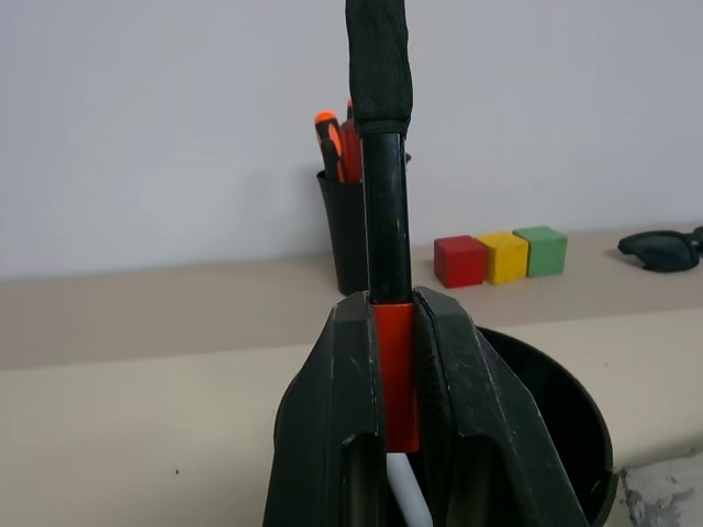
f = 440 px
pixel x=416, y=343 z-depth = 8.8 centimeters.
distance between pixel x=337, y=226 and pixel x=476, y=396 = 33.4 centimeters.
pixel x=476, y=396 depth estimate = 6.2 centimeters.
3D distance between pixel x=416, y=343 and pixel x=537, y=270 = 38.3 centimeters.
pixel x=461, y=244 distance from pixel x=653, y=451 = 23.9 centimeters.
greater camera distance (pixel x=653, y=451, pixel x=537, y=270) = Pixel x=537, y=270.
